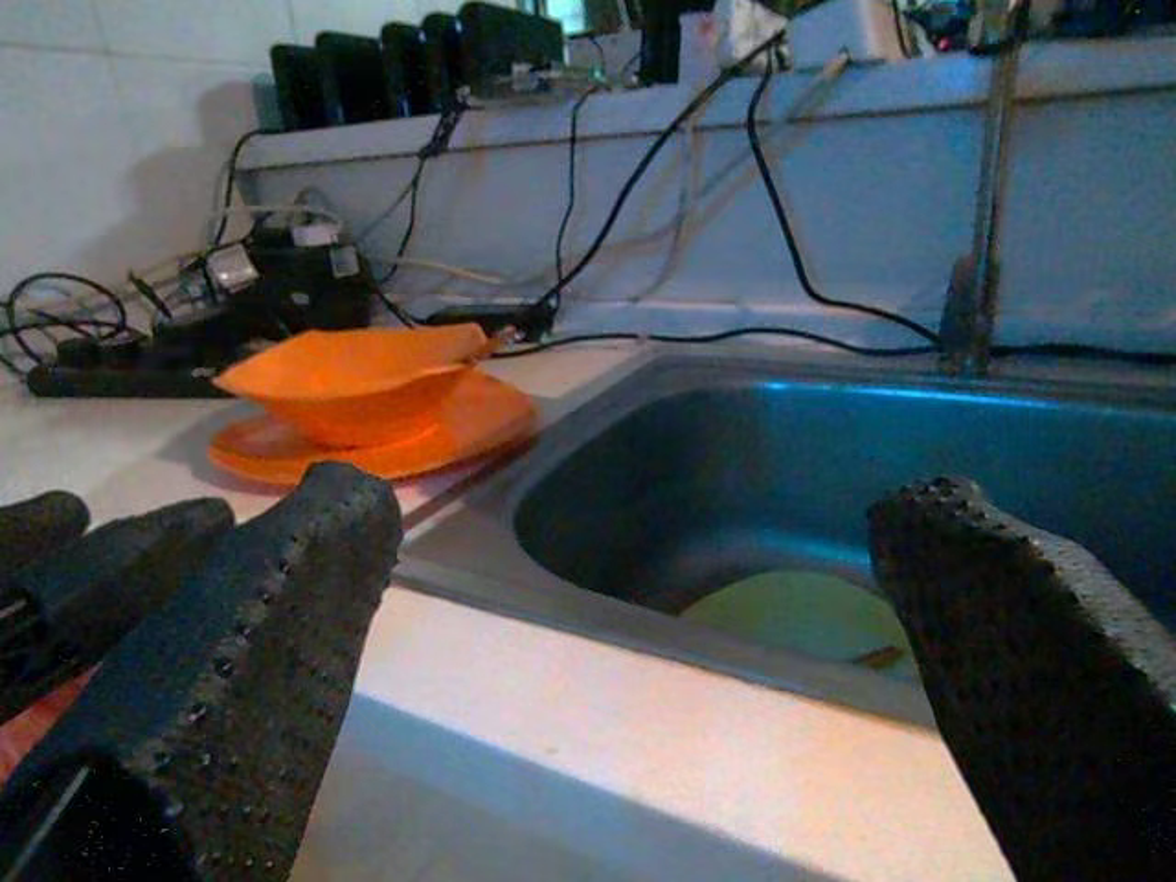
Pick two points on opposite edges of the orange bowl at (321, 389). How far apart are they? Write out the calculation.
Physical size ≈ 14.5 cm
Edge pixels: (234, 393), (456, 383)
Size in the image = √((456 − 234)² + (393 − 383)²) = 222 px
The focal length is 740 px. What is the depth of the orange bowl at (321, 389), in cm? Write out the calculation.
Distance from the camera = focal length × physical size ÷ size in the image = 740 × 14.5 ÷ 222 = 48.3 cm
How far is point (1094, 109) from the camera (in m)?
0.52
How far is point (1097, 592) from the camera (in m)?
0.07
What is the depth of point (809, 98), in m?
0.58
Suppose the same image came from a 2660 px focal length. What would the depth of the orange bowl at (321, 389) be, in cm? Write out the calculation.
Distance from the camera = focal length × physical size ÷ size in the image = 2660 × 14.5 ÷ 222 = 173.7 cm
